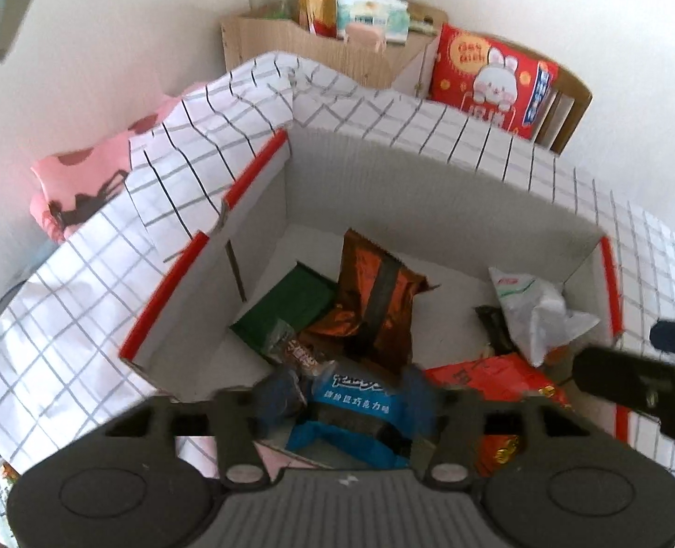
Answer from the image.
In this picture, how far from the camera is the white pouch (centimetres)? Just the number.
19.2

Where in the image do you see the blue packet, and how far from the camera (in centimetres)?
<356, 392>, 21.1 centimetres

